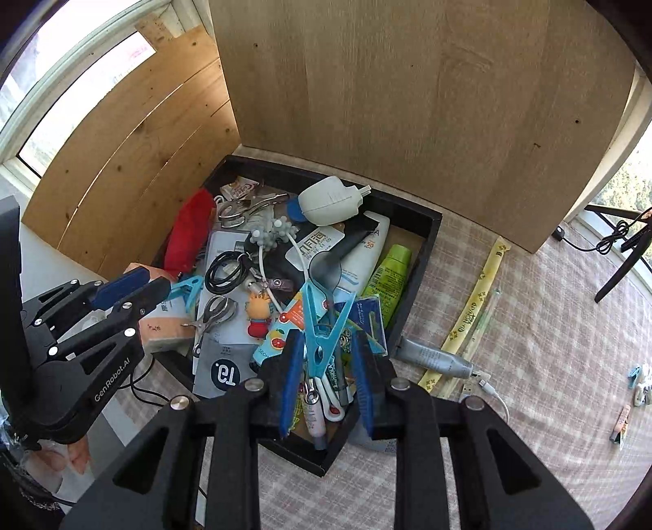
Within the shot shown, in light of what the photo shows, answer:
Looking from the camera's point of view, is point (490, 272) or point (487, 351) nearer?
point (487, 351)

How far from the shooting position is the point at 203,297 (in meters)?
0.29

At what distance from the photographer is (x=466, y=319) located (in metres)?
0.26

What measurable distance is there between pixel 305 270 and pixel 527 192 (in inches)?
11.36

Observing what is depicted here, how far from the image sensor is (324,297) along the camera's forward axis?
0.26 meters

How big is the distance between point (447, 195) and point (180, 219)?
348 millimetres

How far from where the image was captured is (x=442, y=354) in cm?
24.7

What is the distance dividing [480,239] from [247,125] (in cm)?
42.8

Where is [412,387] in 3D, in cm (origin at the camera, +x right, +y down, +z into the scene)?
(2.9, 3.9, 7.6)

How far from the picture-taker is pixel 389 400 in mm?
74

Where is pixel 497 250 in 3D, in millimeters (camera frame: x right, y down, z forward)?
(233, -29, 285)

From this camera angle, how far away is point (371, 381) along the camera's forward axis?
0.271ft

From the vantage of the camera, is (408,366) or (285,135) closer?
(408,366)

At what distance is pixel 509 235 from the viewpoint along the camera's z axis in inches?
11.27

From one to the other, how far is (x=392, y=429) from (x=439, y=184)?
12.45 inches

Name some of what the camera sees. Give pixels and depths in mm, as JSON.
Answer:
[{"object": "yellow strip", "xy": [476, 301], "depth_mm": 267}, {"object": "grey tube", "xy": [431, 359], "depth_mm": 248}]

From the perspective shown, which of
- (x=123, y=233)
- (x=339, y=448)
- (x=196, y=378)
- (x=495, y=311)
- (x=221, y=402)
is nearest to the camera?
(x=221, y=402)

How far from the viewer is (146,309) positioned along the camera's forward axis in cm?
13.1
